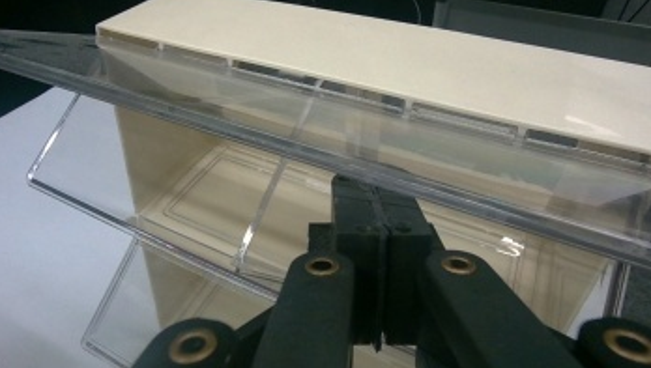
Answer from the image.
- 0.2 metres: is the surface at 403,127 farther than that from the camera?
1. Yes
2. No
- 2.
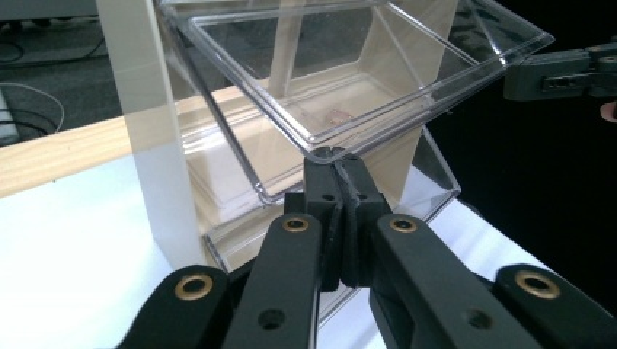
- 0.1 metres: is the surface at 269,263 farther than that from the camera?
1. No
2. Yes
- 1.
